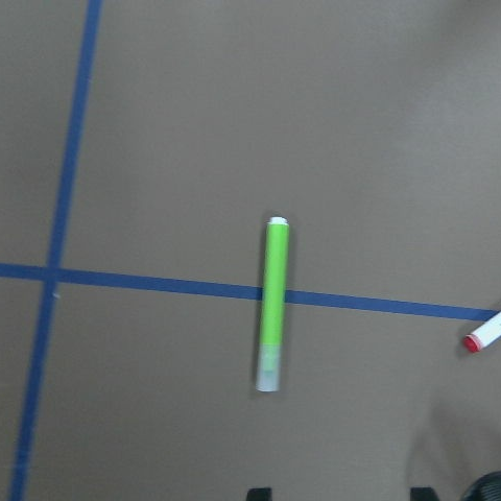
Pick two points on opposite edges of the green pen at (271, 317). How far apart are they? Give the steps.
Actual size ~ 13.4 cm
Edges: (267, 390), (278, 217)
Size in pixels = sqrt((278 - 267)**2 + (390 - 217)**2) = 173 px
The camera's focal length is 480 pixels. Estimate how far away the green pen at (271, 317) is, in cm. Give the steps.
Depth = focal length * actual size / size in pixels = 480 * 13.4 / 173 = 37.2 cm
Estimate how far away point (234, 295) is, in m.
0.374
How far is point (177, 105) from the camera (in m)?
0.373
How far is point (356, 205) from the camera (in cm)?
39.8
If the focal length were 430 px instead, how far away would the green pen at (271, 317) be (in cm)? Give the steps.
Depth = focal length * actual size / size in pixels = 430 * 13.4 / 173 = 33.3 cm
